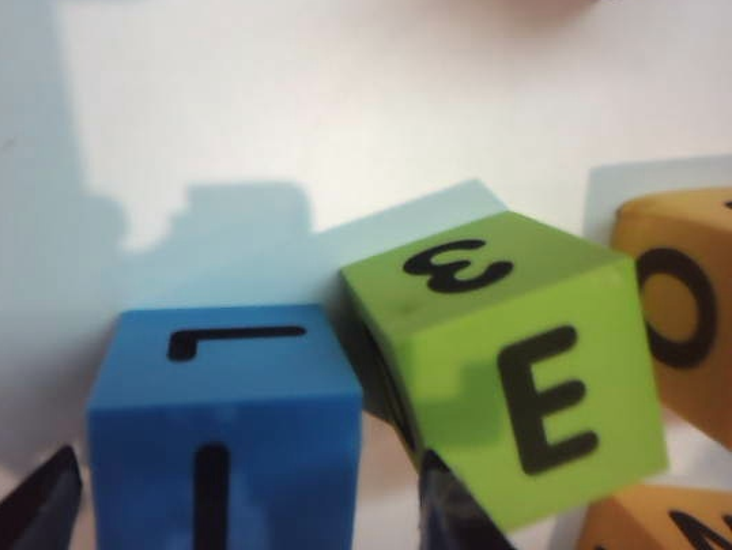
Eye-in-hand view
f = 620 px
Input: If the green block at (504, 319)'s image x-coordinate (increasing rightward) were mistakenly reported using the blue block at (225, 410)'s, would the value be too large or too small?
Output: too small
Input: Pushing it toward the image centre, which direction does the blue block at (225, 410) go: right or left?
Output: right
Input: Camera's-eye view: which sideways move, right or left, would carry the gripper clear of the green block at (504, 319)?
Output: left
